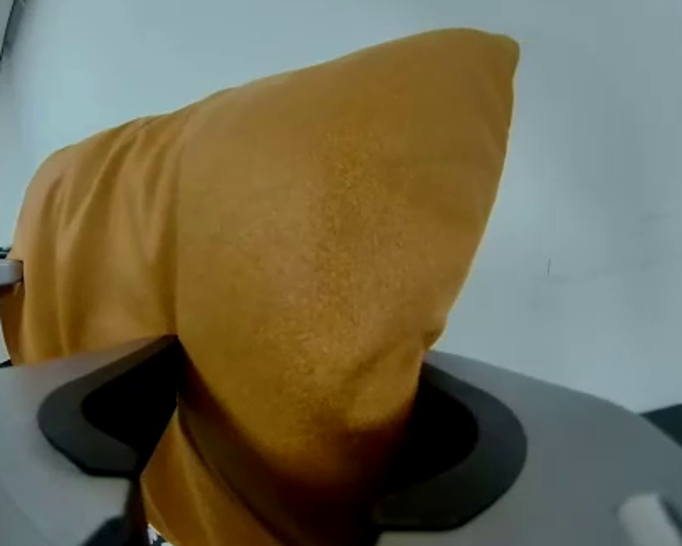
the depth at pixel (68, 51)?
33.9 cm.
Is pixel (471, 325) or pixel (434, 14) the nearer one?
Pixel (434, 14).
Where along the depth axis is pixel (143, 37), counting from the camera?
28.8 cm.
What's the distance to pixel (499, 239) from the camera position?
31.4 cm.
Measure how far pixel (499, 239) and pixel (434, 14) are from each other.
28.3 cm.
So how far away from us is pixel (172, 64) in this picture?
30.9 cm.
